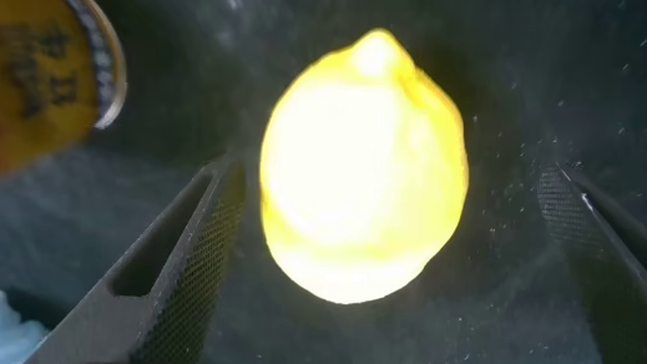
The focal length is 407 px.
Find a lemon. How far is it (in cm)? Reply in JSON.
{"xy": [364, 167], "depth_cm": 9.7}
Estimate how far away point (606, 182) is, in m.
0.15
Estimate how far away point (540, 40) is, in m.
0.13
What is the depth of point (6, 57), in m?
0.11
